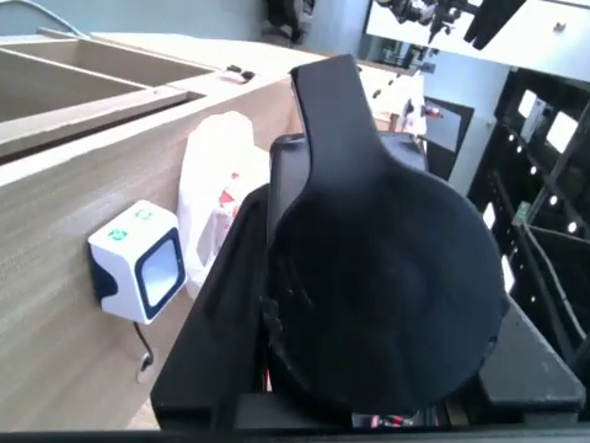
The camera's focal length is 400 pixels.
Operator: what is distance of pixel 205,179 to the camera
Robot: 51.5cm or so.
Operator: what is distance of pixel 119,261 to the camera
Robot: 37.1cm or so.
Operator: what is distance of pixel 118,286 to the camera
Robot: 39.3cm or so.
